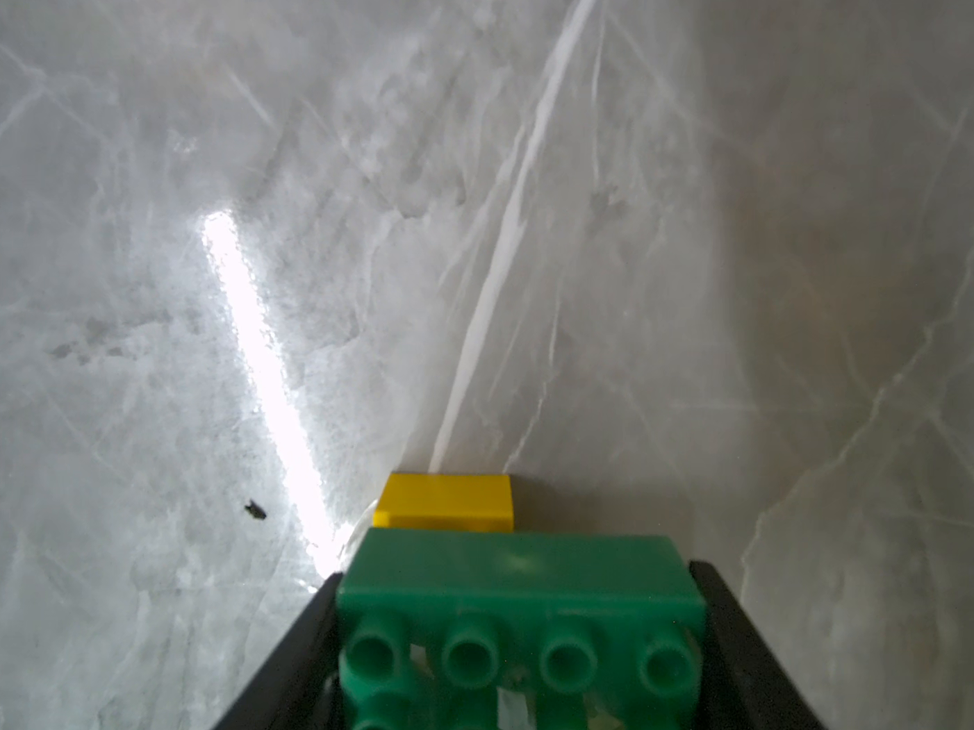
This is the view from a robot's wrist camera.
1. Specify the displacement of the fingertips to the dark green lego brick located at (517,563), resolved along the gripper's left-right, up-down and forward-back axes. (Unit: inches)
0.2 inches right, 0.6 inches up and 0.2 inches back
